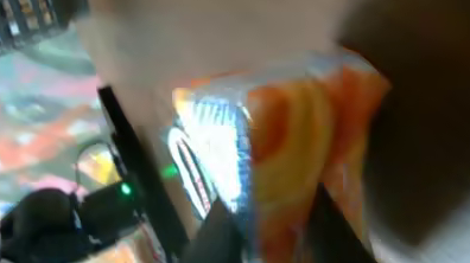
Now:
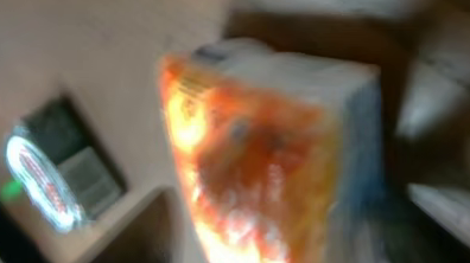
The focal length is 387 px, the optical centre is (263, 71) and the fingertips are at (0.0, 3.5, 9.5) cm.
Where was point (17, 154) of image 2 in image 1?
[176, 144]
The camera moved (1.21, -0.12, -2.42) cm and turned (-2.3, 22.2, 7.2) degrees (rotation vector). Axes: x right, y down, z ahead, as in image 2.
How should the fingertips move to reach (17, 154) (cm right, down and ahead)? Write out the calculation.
In image 1: (176, 144)
Lens distortion: small, but the parallax is too slight for a reliable depth
Depth by eye: about 21.4 cm
Right of the camera: about -13.8 cm
Down from the camera: about 4.7 cm
Offset = (right, down, depth) - fingertips = (-13.8, 4.7, 21.4) - (0.0, 3.5, 9.5) = (-13.8, 1.2, 11.9) cm
Between the fingers? no
